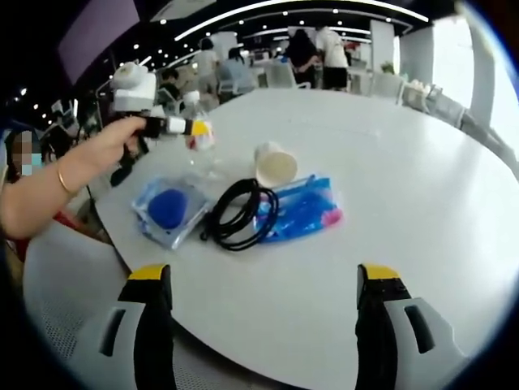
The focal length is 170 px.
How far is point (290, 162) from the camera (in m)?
0.279
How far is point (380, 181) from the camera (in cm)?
27.6
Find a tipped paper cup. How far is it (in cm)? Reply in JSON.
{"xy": [275, 165], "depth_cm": 28.3}
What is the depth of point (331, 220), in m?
0.225
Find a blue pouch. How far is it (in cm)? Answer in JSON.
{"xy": [170, 210], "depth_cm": 27.8}
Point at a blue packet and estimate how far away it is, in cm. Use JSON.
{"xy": [304, 207], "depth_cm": 23.7}
